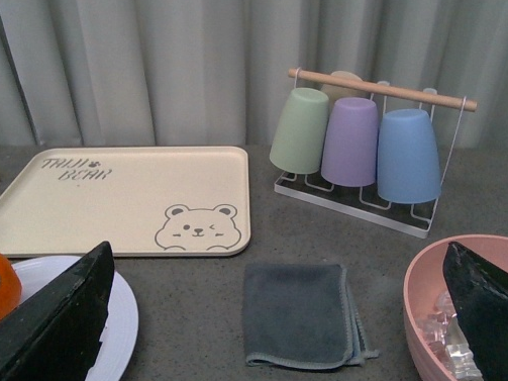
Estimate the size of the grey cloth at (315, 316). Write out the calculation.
True size ≈ 12.5 cm
Endpoints: (242, 316), (359, 316)
Apparent size = 359 − 242 = 117 px
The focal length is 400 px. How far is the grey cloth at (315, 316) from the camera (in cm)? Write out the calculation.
Distance from the camera = focal length × true size ÷ apparent size = 400 × 12.5 ÷ 117 = 42.7 cm
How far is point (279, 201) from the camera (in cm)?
62.6
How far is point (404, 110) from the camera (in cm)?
51.0
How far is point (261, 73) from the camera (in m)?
0.73
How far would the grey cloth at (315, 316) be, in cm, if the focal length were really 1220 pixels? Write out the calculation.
Distance from the camera = focal length × true size ÷ apparent size = 1220 × 12.5 ÷ 117 = 130.3 cm
